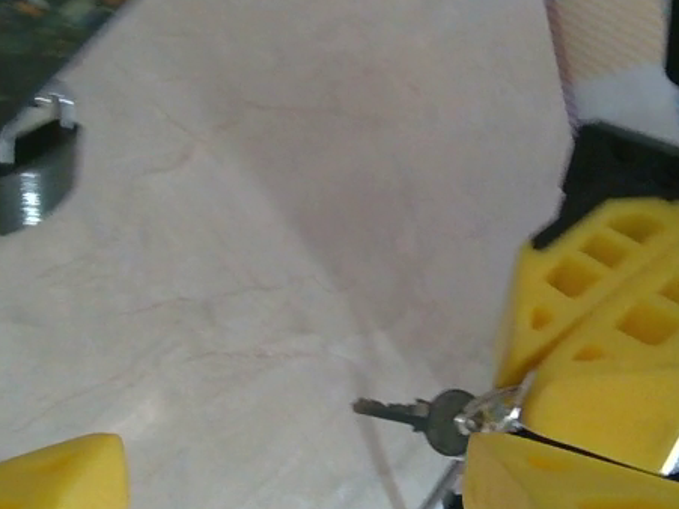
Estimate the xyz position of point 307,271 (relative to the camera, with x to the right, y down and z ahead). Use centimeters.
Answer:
(-1.6, 0.8, 28.7)

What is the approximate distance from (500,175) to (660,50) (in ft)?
0.846

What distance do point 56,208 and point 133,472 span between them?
9.9cm

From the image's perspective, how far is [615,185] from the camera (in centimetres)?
16.3

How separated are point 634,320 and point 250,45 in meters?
0.201

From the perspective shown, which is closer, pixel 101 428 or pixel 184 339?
pixel 101 428

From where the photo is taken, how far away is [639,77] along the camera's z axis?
0.601m

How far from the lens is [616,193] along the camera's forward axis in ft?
0.526

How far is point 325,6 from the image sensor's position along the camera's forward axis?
0.308 m

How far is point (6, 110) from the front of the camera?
0.111 m

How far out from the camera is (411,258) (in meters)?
0.359

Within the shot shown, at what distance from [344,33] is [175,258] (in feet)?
0.542

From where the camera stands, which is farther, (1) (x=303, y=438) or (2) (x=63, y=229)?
(1) (x=303, y=438)

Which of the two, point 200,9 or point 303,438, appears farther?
point 303,438

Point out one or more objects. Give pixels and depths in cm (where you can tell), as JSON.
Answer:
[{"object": "tiny slim silvery key", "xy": [413, 410]}, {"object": "small dark padlock", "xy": [29, 175], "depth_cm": 15.9}]

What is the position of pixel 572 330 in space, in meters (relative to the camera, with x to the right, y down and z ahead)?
(0.050, 0.016, 0.133)

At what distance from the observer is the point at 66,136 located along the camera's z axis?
0.167 metres

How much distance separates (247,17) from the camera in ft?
0.868
